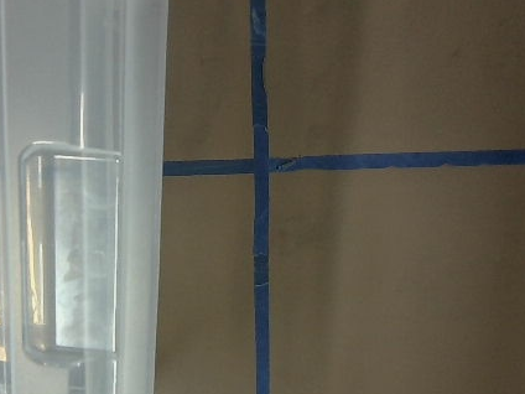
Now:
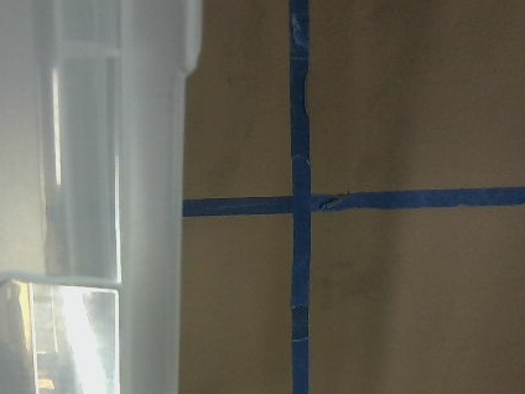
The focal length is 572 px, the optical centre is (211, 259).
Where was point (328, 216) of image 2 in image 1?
[283, 176]
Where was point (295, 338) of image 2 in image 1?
[257, 284]
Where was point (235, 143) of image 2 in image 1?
[207, 113]
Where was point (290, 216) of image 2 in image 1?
[252, 176]
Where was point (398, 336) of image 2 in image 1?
[343, 281]
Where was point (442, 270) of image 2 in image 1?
[378, 223]
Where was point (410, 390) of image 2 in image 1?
[355, 330]
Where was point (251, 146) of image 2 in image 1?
[220, 116]
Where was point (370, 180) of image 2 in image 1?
[317, 145]
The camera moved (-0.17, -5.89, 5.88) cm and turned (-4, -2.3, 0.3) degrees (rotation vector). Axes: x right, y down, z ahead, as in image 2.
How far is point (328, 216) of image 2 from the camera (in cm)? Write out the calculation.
Same point in image 1: (283, 176)
Lens distortion: small
Without the rotation = (283, 176) rotated by (4, 2.3, -0.3) degrees = (307, 134)
Parallax in y = 134 - 216 = -82 px
Pixels from centre = 134 - 259 = -125 px
Depth = (focal length * move down - pixels from centre * move ahead) / parallax = (572 * (-5.89) - (-125) * 5.88) / (-82) = (-3369.08 - (-735)) / (-82) = -2634.08 / (-82) = 32.1 cm
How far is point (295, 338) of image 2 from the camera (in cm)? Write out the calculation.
Same point in image 1: (257, 284)
Lens distortion: small
Without the rotation = (257, 284) rotated by (4, 2.3, -0.3) degrees = (280, 244)
Parallax in y = 244 - 338 = -94 px
Pixels from centre = 244 - 259 = -15 px
Depth = (focal length * move down - pixels from centre * move ahead) / parallax = (572 * (-5.89) - (-15) * 5.88) / (-94) = (-3369.08 - (-88.2)) / (-94) = -3280.88 / (-94) = 34.9 cm
